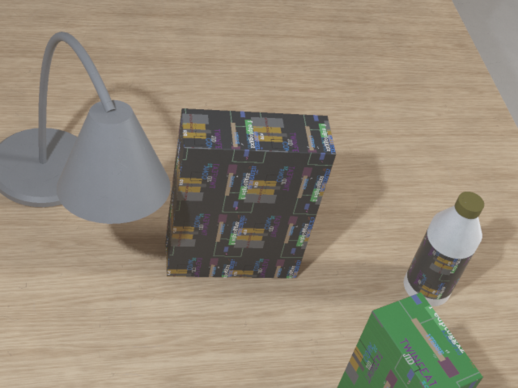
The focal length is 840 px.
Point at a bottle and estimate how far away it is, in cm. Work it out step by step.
Position in the image: (446, 250)
Opposite edges: (424, 235), (470, 258)
Apparent size = sqrt((470 - 424)^2 + (258 - 235)^2) = 51 px
Physical size: about 5.9 cm
Depth = focal length * physical size / apparent size = 840 * 5.9 / 51 = 97.2 cm
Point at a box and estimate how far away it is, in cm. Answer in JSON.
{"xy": [245, 192], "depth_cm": 90.6}
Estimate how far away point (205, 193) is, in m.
0.901
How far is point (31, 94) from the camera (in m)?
1.177
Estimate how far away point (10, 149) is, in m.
1.077
